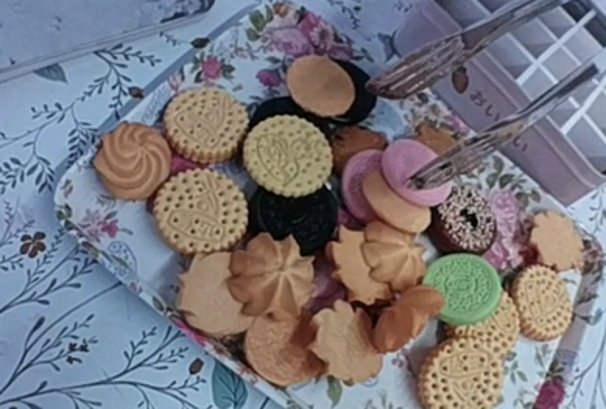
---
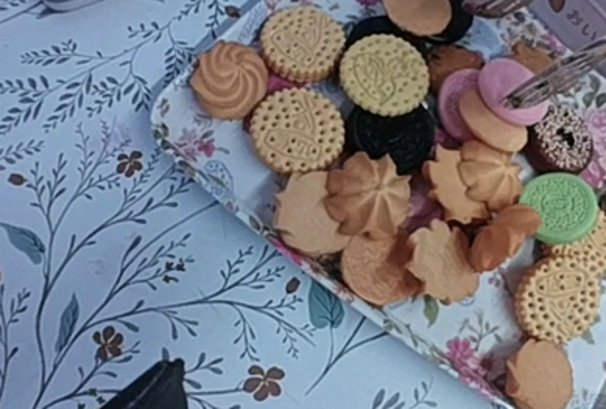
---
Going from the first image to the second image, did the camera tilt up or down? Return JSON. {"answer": "down"}
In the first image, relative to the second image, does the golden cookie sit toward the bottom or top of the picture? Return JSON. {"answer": "bottom"}
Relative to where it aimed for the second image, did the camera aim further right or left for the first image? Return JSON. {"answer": "right"}
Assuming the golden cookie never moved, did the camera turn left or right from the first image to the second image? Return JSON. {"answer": "left"}
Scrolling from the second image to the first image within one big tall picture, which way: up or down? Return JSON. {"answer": "up"}
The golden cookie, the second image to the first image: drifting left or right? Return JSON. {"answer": "left"}
